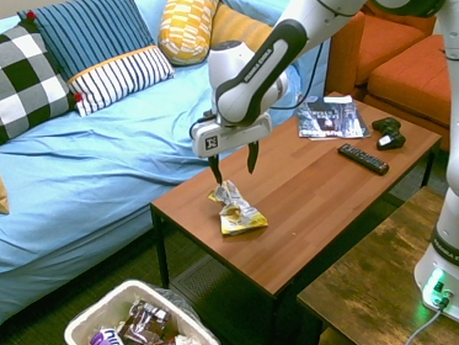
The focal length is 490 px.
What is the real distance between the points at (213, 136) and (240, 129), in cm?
7.0
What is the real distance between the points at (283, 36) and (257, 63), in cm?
7.2
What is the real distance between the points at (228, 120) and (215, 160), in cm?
21.5
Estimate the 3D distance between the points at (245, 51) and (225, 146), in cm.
23.5
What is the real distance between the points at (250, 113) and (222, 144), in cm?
21.2
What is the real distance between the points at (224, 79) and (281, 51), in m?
0.209
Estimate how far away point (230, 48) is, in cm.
102.0
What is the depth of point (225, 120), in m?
0.972
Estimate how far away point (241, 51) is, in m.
1.026
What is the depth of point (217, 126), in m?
1.111
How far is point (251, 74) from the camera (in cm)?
90.5
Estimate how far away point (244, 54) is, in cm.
102.3
